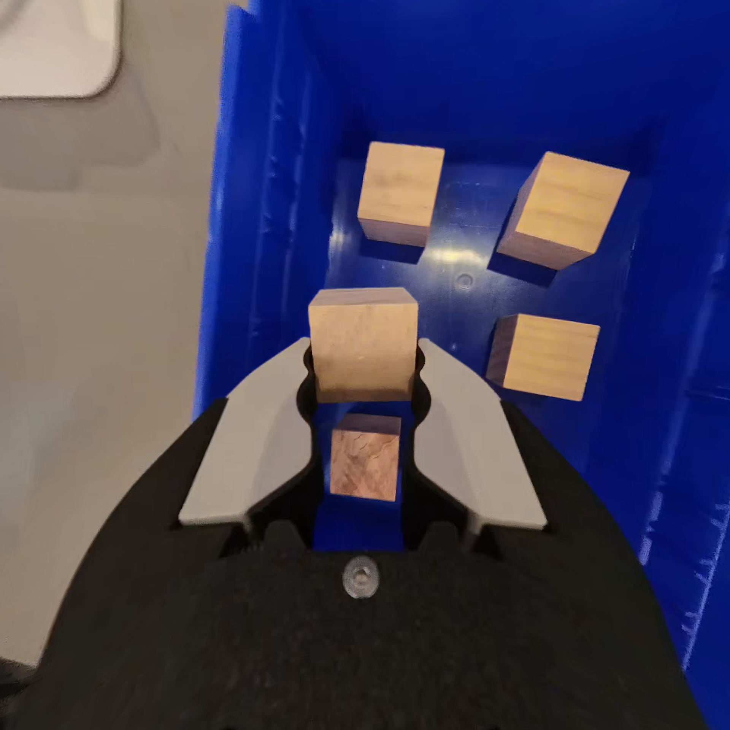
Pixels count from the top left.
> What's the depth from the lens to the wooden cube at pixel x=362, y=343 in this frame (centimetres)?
11.0
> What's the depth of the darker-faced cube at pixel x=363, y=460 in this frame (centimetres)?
17.5
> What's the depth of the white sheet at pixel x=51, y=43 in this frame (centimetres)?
22.0
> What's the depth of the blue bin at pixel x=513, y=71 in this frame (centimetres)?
14.0
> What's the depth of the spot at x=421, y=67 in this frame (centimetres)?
14.4
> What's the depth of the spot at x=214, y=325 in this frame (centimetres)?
11.7
